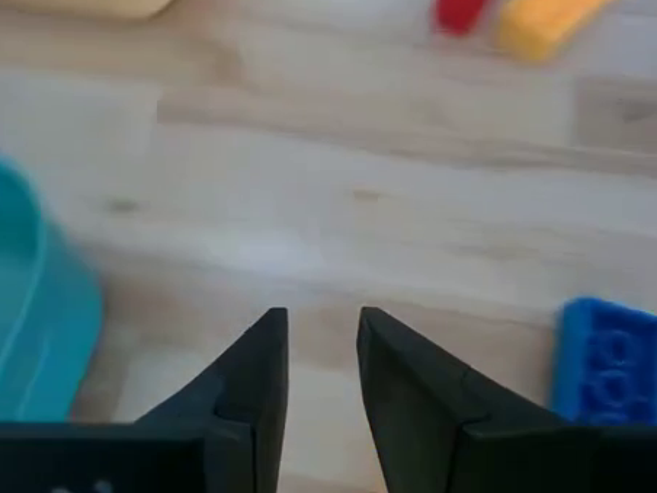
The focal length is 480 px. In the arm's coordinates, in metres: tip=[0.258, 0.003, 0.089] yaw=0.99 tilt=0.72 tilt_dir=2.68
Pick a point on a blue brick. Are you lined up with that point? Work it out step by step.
Blue brick: pixel (612, 361)
Spot straight below the gripper: (328, 373)
Gap right in the image ≈ 0.114 m
Gap up in the image ≈ 0.002 m
Image right, in the arm's axes = (cos(yaw), sin(yaw)) = (cos(0.99), sin(0.99)) = (0.549, 0.836)
Image up, in the arm's axes = (-sin(yaw), cos(yaw)) = (-0.836, 0.549)
Move = gap right × image right + gap up × image up = 0.114 × (0.549, 0.836) + 0.002 × (-0.836, 0.549) = (0.061, 0.096) m
Target = tip + move = (0.258, 0.003) + (0.061, 0.096) = (0.319, 0.099) m
Length of the move = √(0.061² + 0.096²) = 0.114 m
Lined up (within 0.02 m)? 0.114 ≥ 0.02, so no
